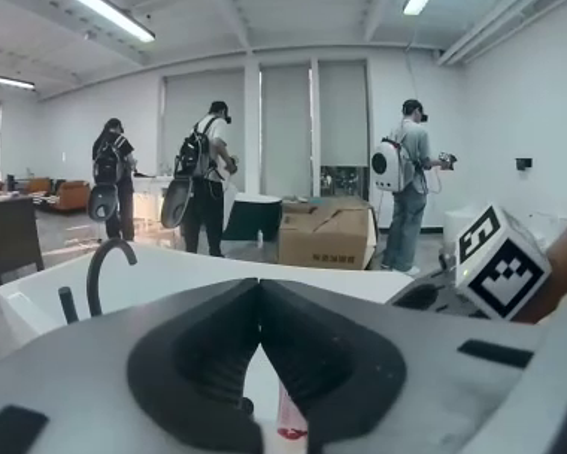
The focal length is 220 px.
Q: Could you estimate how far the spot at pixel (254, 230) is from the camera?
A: 9.6ft
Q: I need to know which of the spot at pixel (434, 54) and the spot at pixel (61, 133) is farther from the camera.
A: the spot at pixel (61, 133)
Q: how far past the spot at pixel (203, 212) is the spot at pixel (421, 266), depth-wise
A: 1.5ft
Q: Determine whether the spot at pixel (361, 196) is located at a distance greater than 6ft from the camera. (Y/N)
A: Y
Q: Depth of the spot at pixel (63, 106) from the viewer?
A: 11.2ft
